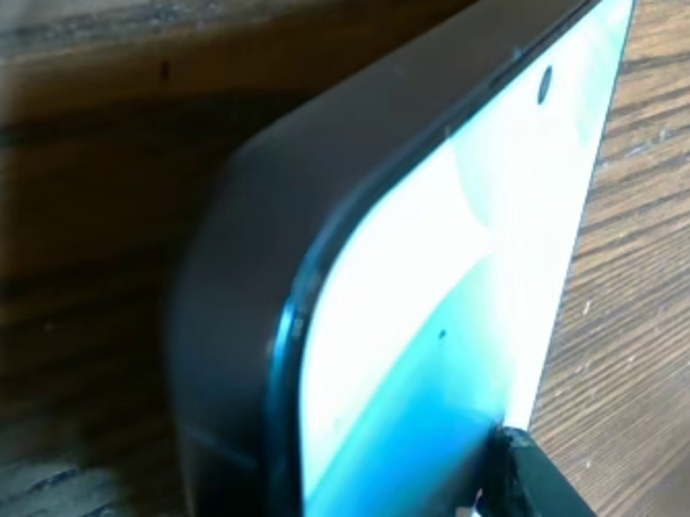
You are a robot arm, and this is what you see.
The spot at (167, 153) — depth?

0.063 m

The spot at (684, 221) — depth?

0.139 m

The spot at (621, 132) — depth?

0.107 m

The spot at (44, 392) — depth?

0.069 m

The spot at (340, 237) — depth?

0.043 m

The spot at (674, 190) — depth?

0.129 m

